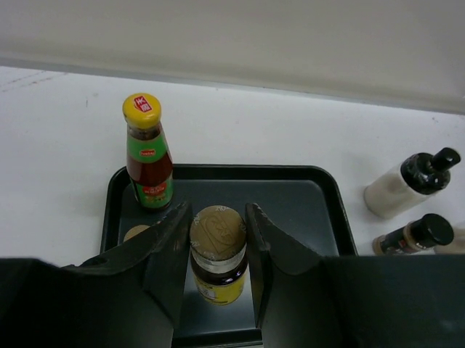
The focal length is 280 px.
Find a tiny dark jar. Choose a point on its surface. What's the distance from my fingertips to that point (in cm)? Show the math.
Where the fingertips would meet: at (218, 209), depth ≈ 14.9 cm
Tiny dark jar: at (431, 231), depth ≈ 33.6 cm
Forward = object depth - fingertip depth = 33.6 - 14.9 = 18.7 cm
Right of the fingertips ≈ 25.1 cm
Down from the fingertips ≈ 4.8 cm
Total distance = √(forward² + right² + down²) = √(18.7² + 25.1² + 4.8²) = 31.7 cm
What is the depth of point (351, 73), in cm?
54.6
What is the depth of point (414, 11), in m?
0.436
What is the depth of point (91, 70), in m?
0.506
